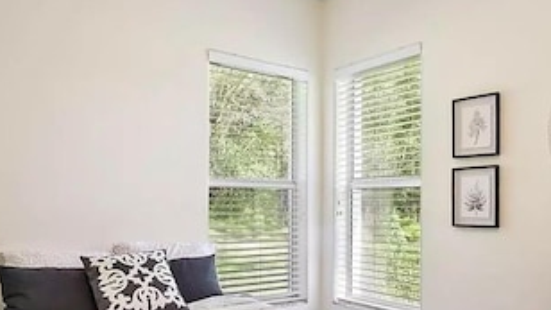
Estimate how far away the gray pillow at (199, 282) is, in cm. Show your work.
Opposite edges: (191, 256), (200, 300)
Actual size: about 25.7 cm
Apparent size = sqrt((200 - 191)^2 + (300 - 256)^2) = 45 px
Focal length: about 520 px
Distance = focal length * actual size / apparent size = 520 * 25.7 / 45 = 297.0 cm
